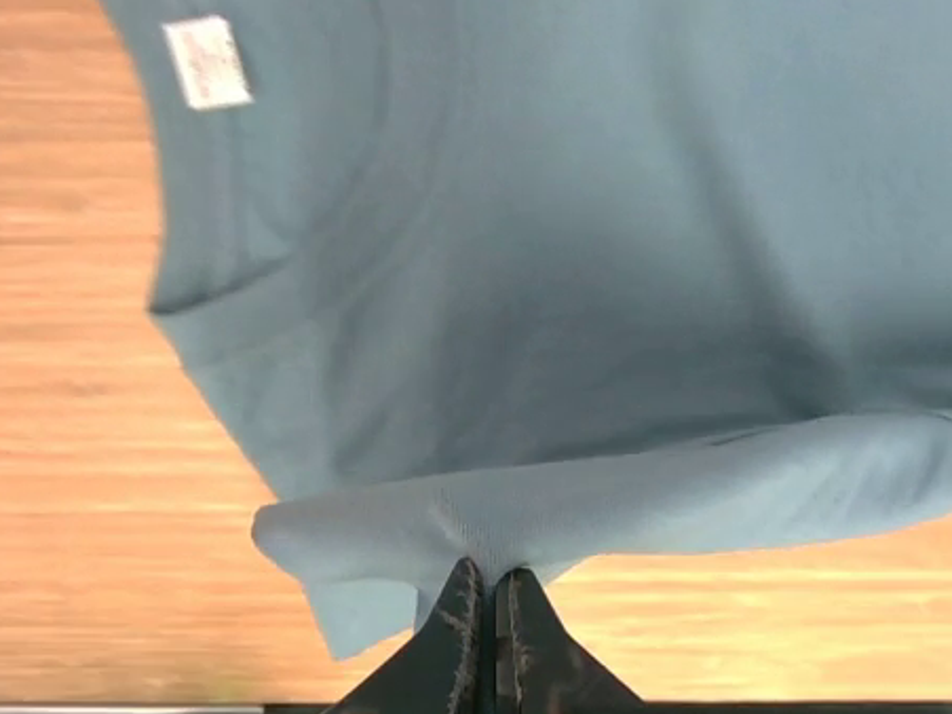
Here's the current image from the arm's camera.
Input: With the white neck label as reference, answer right or left: where is the blue-teal t-shirt near (682, 218) in the image?
Output: right
Input: The blue-teal t-shirt near (682, 218) is the goal: which vertical direction on screen gets the white neck label there?
Output: down
Input: Compared with 11 mm, is the white neck label wider? True or false?
Output: true
